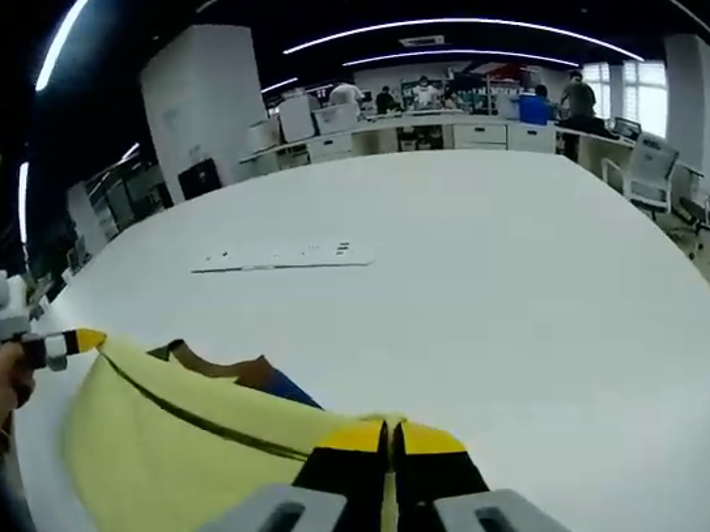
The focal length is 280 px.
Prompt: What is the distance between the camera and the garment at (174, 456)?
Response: 4.7 in

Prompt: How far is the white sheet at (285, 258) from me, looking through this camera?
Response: 13.3 in

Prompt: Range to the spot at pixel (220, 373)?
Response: 7.5 in

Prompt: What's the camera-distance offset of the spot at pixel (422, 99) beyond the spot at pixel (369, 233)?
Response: 177.4 in

